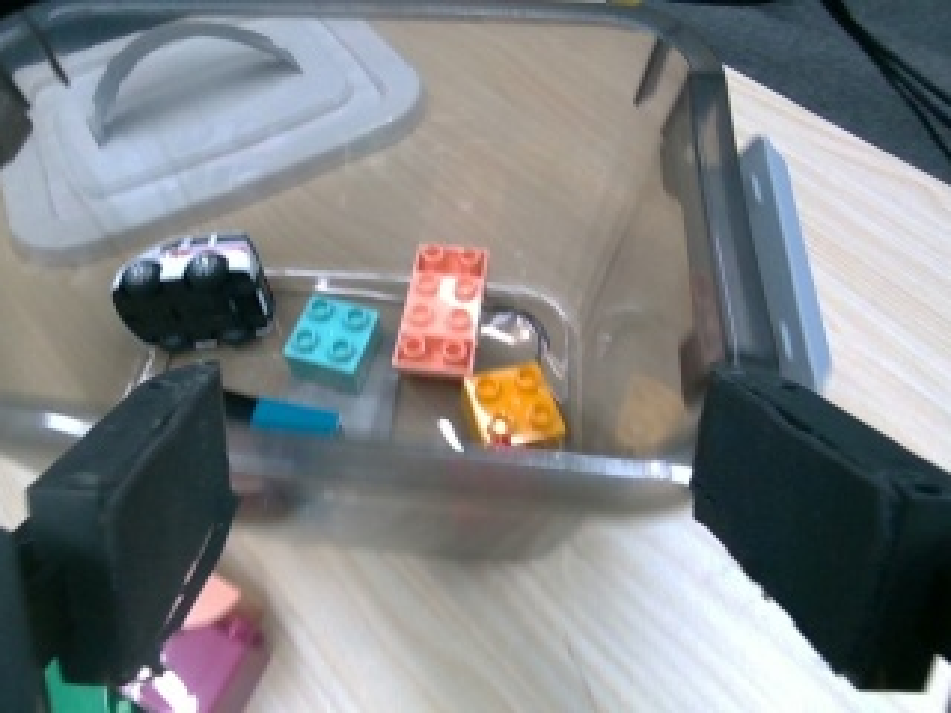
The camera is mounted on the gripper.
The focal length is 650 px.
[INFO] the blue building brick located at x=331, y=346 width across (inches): 1.4
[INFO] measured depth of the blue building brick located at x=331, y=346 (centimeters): 26.3
